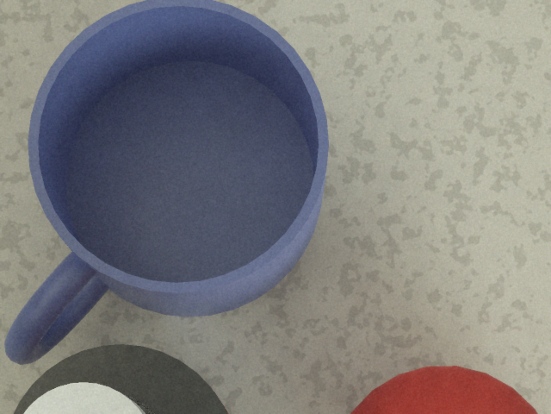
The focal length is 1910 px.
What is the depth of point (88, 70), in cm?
59.3
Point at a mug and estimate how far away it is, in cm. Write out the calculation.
Pixel: (172, 166)
Edges: (30, 172), (321, 206)
Size in pixels = √((321 - 30)² + (206 - 172)²) = 293 px
Physical size ≈ 8.8 cm
Distance = focal length · physical size / size in pixels = 1910 · 8.8 / 293 = 57.4 cm
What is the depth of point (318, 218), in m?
0.634
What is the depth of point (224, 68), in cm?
63.8
